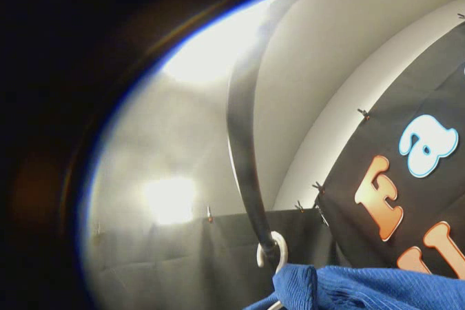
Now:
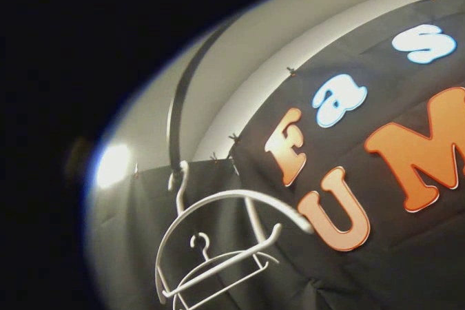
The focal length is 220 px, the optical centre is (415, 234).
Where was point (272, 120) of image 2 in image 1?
[357, 169]
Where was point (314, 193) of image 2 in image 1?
[415, 249]
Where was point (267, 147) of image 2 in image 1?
[357, 198]
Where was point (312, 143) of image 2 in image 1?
[407, 195]
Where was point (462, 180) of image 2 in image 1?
out of view
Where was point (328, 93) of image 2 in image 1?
[414, 137]
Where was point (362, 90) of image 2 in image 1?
[452, 133]
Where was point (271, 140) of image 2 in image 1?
[361, 191]
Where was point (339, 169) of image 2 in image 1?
[443, 224]
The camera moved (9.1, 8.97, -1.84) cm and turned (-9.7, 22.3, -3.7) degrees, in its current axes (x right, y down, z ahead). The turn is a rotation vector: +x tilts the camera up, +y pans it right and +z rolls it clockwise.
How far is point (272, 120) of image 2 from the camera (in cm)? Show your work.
Same point in image 1: (357, 169)
Lens distortion: too large to triangulate
Depth ≈ 73.5 cm
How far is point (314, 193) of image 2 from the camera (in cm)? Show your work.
Same point in image 1: (415, 249)
Lens distortion: too large to triangulate
Depth ≈ 76.4 cm
